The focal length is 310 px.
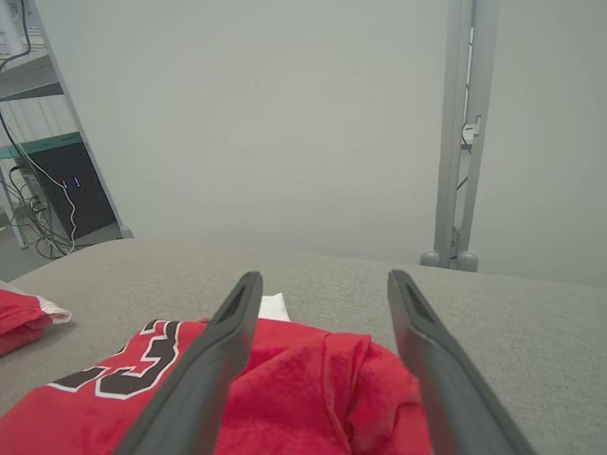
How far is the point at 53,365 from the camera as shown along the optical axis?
0.280m

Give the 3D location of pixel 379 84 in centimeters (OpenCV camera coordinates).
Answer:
(13.5, -25.5, 56.8)

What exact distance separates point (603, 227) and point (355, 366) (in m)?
0.608

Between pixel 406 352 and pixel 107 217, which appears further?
pixel 107 217

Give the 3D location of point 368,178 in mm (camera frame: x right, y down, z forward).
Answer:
(133, -100, 641)

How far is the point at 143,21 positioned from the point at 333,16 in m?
0.440

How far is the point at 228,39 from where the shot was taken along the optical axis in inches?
25.83

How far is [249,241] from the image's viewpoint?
843mm

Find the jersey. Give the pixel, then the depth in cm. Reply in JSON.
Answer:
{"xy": [295, 386], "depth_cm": 14.3}

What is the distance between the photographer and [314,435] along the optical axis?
0.449 feet

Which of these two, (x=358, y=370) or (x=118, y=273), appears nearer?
(x=358, y=370)

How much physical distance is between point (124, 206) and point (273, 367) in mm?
1030

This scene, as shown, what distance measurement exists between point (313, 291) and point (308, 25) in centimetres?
49.5

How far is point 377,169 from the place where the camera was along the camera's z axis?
0.625m

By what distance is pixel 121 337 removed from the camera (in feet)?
1.002

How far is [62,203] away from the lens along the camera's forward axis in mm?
1589

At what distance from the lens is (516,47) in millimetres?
468
